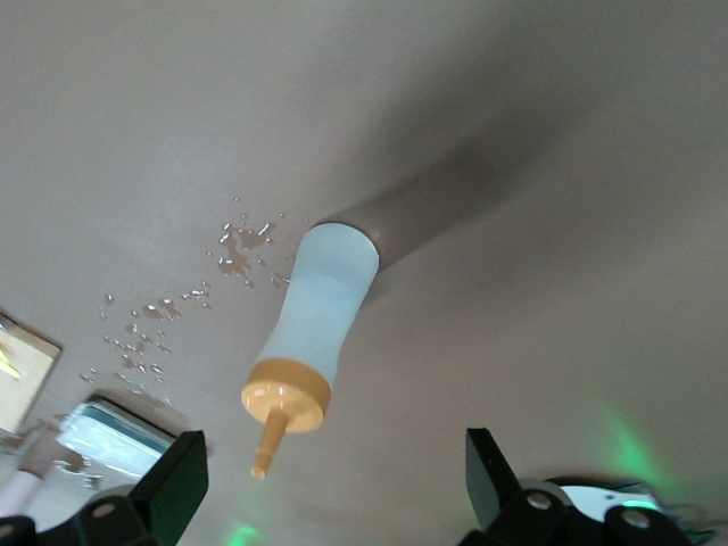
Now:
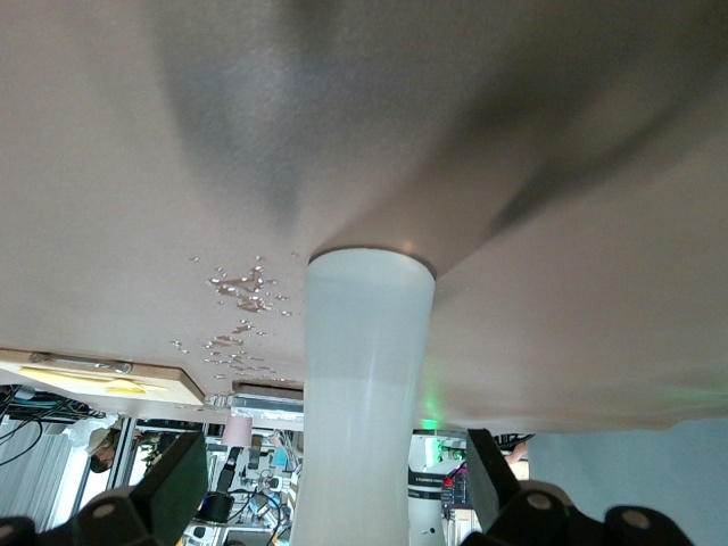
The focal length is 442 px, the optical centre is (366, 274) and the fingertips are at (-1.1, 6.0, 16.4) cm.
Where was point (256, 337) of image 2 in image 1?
[197, 310]
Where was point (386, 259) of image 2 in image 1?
[360, 239]
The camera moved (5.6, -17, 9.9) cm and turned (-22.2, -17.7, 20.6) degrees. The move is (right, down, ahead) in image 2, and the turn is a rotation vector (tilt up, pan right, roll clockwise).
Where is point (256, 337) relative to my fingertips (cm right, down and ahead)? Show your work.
Same point in image 1: (197, 310)
Lens distortion: small
Without the rotation = (197, 310) rotated by (22.2, 17.7, -20.6) degrees = (330, 172)
Shift in y = 172 - 337 = -165 px
Pixels from centre = 172 - 274 = -102 px
Depth = (focal length * move down - pixels from centre * move ahead) / shift = (442 * (-17) - (-102) * 9.9) / (-165) = (-7514 - (-1009.8)) / (-165) = -6504.2 / (-165) = 39.4 cm
Right of the camera = (x - centre x) * depth / focal length = (256 - 366) * 39.4 / 442 = -9.8 cm
Down from the camera = (y - centre y) * depth / focal length = (337 - 274) * 39.4 / 442 = 5.6 cm
Offset = (right, down, depth) - fingertips = (-9.8, 5.6, 39.4) - (-1.1, 6.0, 16.4) = (-8.7, -0.4, 23.0) cm
Between the fingers? no
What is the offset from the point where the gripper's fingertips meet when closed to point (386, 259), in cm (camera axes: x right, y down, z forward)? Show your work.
Same point in image 1: (360, 239)
Lens distortion: small
Without the rotation = (360, 239) rotated by (22.2, 17.7, -20.6) degrees = (458, 27)
Shift in y = 27 - 259 = -232 px
Pixels from centre = 27 - 274 = -247 px
Depth = (focal length * move down - pixels from centre * move ahead) / shift = (442 * (-17) - (-247) * 9.9) / (-232) = (-7514 - (-2445.3)) / (-232) = -5068.7 / (-232) = 21.8 cm
Right of the camera = (x - centre x) * depth / focal length = (386 - 366) * 21.8 / 442 = 1.0 cm
Down from the camera = (y - centre y) * depth / focal length = (259 - 274) * 21.8 / 442 = -0.7 cm
Offset = (right, down, depth) - fingertips = (1.0, -0.7, 21.8) - (-1.1, 6.0, 16.4) = (2.1, -6.7, 5.4) cm
Between the fingers? no
